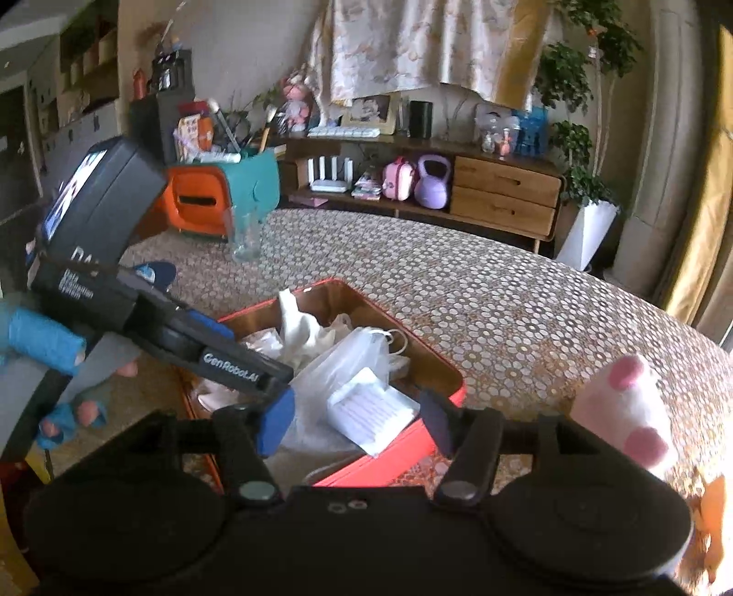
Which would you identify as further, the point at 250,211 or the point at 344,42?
the point at 344,42

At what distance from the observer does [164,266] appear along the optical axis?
49.1 centimetres

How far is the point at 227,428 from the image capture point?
80mm

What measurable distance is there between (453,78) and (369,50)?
47.1 cm

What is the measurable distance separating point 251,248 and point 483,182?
1.25m

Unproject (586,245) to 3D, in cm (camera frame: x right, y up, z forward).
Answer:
(108.2, 32.2, 135.7)

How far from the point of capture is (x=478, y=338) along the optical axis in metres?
0.37

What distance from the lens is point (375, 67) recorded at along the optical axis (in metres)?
1.44

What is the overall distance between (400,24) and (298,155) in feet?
3.14

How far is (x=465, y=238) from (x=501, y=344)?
0.28 meters

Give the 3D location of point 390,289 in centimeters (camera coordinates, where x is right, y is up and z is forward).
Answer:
(3.8, 3.0, 44.2)

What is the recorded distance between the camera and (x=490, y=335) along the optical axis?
1.216ft

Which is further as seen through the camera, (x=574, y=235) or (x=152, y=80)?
(x=152, y=80)

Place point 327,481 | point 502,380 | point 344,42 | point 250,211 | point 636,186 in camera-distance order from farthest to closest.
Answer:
point 344,42, point 636,186, point 250,211, point 502,380, point 327,481

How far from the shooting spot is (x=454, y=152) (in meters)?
1.39

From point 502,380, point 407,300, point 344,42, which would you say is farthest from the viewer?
point 344,42

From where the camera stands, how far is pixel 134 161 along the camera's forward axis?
0.370 feet

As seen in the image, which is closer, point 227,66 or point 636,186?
point 636,186

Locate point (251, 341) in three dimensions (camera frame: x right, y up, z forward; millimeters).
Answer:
(-94, -25, 282)

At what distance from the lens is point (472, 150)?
1.43 m

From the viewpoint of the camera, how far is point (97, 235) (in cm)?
11.5

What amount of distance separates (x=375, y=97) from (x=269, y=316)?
5.796ft

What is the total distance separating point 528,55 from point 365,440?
175.7 cm
